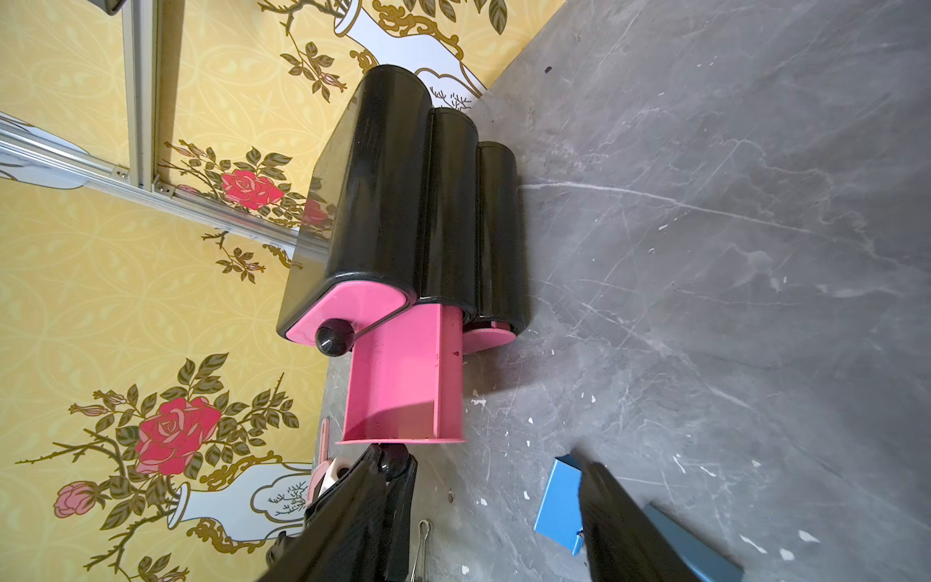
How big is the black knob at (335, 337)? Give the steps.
True size ≈ 3.1 cm
Opposite edges: (315, 337), (354, 337)
Size in pixels = 354 − 315 = 39 px
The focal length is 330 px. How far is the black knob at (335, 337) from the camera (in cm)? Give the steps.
Distance = focal length × true size ÷ size in pixels = 330 × 3.1 ÷ 39 = 26.2 cm
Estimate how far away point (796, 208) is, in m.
0.191
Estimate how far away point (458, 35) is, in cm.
47.6
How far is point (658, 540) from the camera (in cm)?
6.8
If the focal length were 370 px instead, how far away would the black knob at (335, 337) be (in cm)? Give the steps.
Distance = focal length × true size ÷ size in pixels = 370 × 3.1 ÷ 39 = 29.4 cm
